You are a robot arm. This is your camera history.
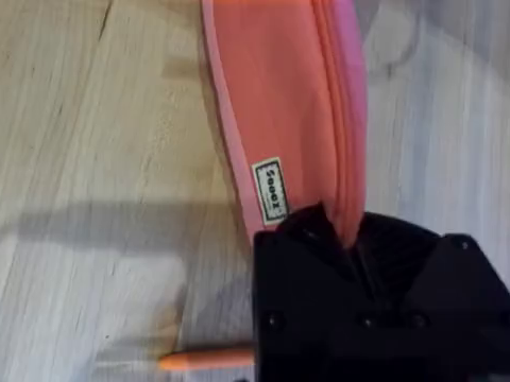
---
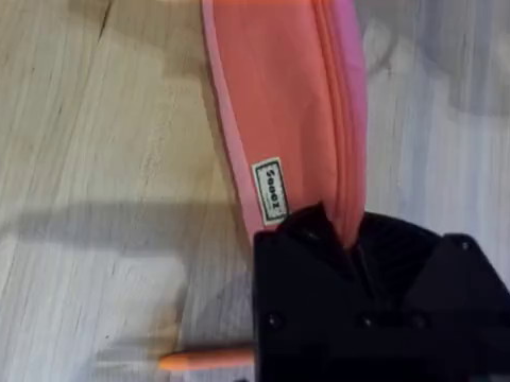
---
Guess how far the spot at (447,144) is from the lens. ~308mm.
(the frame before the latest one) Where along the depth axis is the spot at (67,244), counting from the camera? ~236mm.
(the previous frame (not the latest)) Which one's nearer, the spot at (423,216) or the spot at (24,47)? The spot at (24,47).
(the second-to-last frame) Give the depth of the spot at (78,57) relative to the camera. ~257mm.
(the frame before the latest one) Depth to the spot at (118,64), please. ~262mm.
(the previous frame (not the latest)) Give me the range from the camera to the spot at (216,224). ~258mm.
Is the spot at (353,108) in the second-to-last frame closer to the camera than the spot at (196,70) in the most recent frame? Yes.
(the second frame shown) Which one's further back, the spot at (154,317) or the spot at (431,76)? The spot at (431,76).
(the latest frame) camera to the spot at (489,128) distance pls ~319mm.
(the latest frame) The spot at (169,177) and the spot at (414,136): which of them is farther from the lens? The spot at (414,136).
